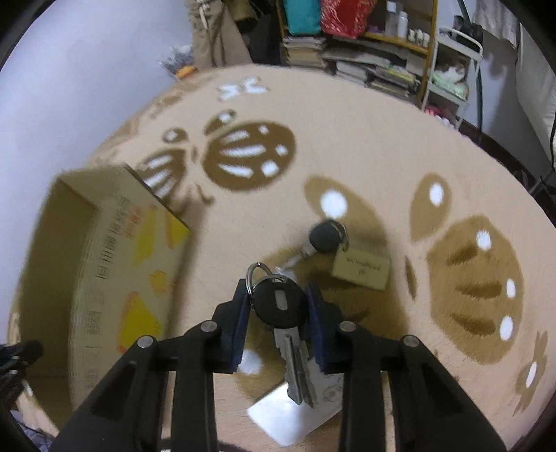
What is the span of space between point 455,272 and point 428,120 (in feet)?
0.805

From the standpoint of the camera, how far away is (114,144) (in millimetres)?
352

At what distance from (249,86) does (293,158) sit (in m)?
0.218

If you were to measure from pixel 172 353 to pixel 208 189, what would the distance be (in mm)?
188

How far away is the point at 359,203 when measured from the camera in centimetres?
19.3

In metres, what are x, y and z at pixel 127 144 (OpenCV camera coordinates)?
(-0.291, -0.169, 0.318)

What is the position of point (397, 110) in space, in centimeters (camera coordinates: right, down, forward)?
(18.7, -18.7, 25.4)

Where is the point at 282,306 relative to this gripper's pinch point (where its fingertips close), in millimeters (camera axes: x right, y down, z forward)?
(2, 3, -21)

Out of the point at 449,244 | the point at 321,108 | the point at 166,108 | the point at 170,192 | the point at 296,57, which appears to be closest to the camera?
the point at 449,244

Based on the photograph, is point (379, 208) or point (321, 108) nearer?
point (379, 208)

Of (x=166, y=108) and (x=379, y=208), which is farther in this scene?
(x=166, y=108)

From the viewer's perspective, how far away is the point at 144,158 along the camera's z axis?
0.268m

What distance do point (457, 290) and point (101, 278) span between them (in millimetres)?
279

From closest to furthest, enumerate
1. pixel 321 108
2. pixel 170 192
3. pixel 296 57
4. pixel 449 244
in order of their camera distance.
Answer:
1. pixel 449 244
2. pixel 170 192
3. pixel 321 108
4. pixel 296 57

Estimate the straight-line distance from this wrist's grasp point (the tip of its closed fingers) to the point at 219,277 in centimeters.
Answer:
7.6

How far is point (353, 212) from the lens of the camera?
0.623 feet

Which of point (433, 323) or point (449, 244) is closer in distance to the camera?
point (433, 323)

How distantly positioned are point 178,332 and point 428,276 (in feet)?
0.768

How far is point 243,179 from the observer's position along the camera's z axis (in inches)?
8.69

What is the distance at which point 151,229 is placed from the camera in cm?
14.7

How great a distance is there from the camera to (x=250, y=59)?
0.830m

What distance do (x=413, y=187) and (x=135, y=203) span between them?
0.254m

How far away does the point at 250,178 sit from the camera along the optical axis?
0.220 m

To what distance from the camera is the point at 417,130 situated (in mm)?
229

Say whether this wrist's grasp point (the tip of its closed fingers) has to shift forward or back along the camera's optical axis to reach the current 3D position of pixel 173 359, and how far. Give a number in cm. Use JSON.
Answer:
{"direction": "back", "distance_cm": 6.9}

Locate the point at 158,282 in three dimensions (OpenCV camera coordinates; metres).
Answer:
(-0.101, 0.044, 0.161)

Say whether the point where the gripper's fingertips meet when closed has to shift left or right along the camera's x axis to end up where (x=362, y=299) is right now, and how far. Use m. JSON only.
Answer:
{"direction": "right", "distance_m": 0.069}
